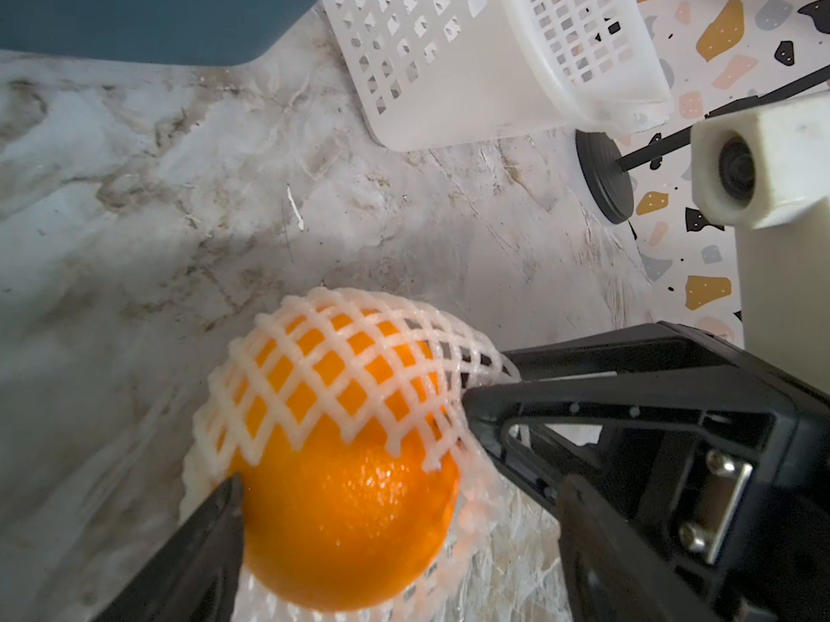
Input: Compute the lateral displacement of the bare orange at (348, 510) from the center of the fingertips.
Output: 0.4 inches left
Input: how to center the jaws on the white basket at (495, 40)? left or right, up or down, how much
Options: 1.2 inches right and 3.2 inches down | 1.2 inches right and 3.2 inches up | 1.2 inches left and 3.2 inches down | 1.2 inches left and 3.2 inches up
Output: 1.2 inches right and 3.2 inches up
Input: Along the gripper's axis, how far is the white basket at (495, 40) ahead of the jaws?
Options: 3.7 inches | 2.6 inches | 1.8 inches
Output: 3.7 inches
